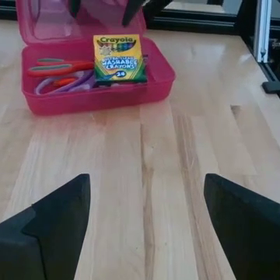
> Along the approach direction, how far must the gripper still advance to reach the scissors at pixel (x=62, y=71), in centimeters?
28.2 cm
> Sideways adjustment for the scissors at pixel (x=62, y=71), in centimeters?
10.4 cm to the left
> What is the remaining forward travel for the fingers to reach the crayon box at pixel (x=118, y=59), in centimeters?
28.8 cm
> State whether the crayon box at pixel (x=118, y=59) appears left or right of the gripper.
Left
